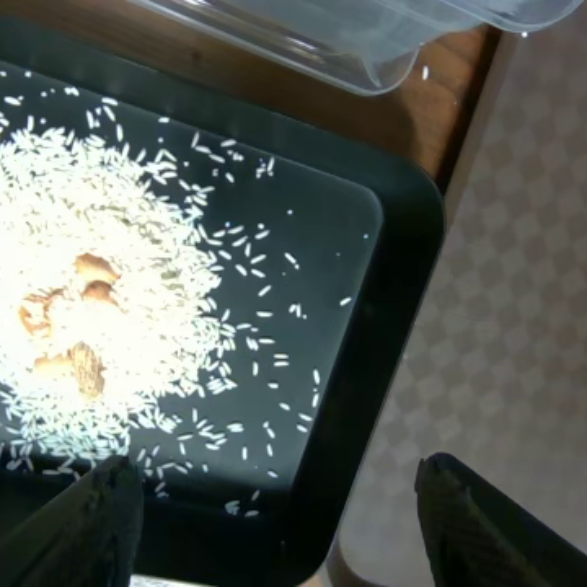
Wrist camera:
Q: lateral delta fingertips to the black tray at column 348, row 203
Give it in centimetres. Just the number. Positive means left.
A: -3.3
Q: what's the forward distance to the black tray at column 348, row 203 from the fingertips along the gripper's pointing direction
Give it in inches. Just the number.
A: 6.2
